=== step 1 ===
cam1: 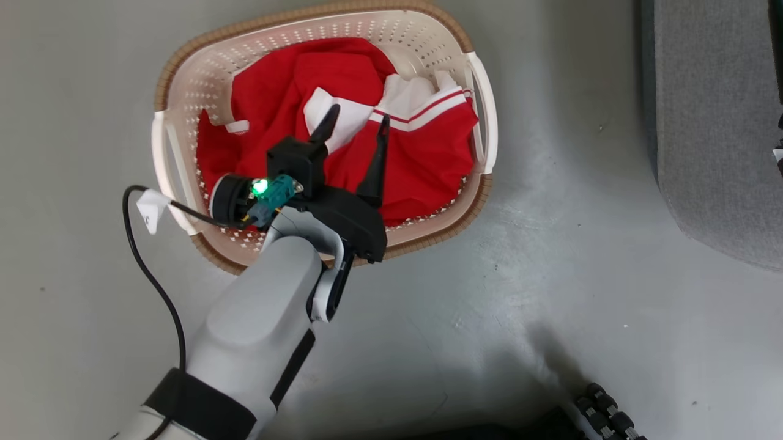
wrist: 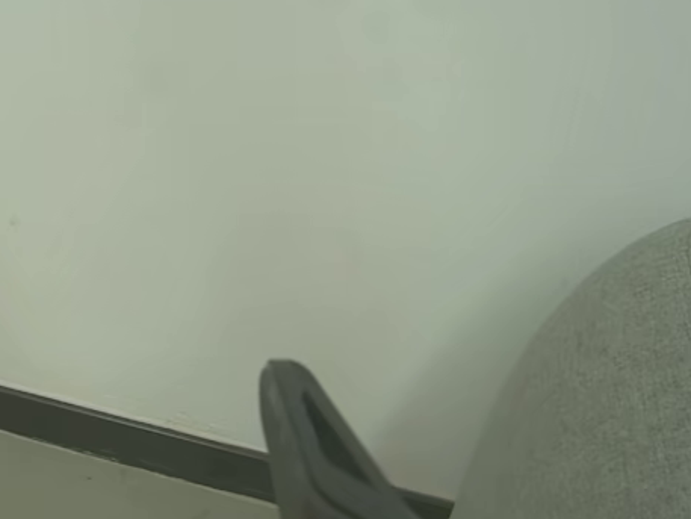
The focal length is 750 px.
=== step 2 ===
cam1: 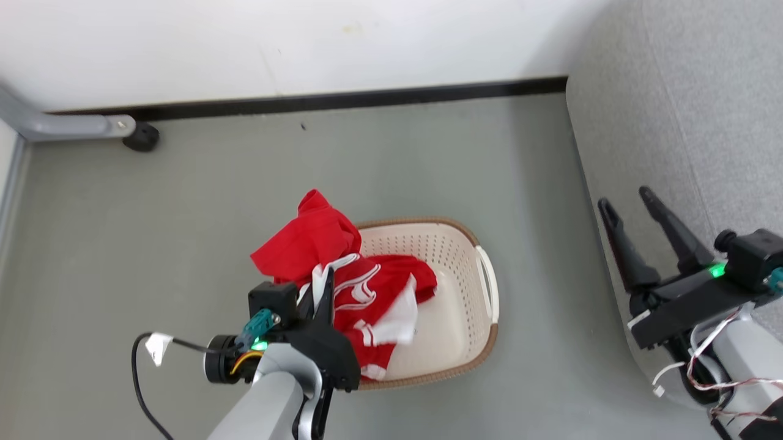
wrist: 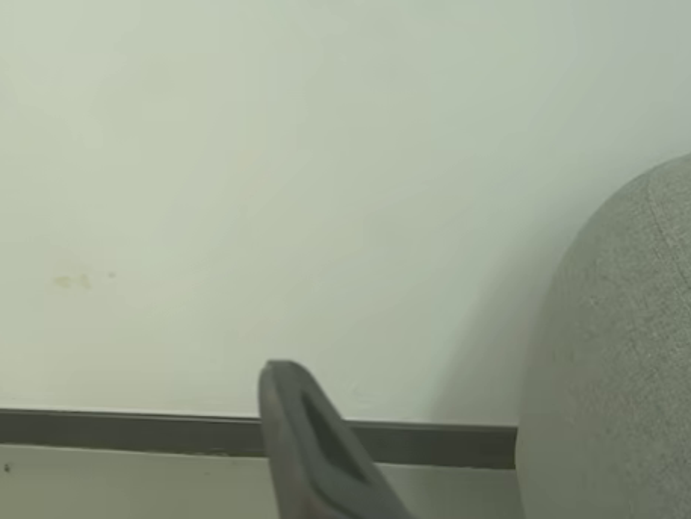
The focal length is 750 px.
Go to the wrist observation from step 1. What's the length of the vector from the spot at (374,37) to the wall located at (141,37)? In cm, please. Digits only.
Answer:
12.2
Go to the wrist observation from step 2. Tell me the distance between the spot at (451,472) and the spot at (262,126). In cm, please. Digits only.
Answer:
34.8
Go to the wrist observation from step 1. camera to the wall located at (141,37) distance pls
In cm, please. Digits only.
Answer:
40.3
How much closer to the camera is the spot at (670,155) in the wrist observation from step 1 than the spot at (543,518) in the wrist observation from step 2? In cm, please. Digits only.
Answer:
7.4
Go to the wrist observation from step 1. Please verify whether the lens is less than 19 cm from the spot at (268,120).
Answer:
nope
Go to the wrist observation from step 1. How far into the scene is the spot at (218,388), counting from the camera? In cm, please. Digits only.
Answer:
51.6
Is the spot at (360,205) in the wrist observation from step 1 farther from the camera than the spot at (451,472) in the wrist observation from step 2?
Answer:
nope
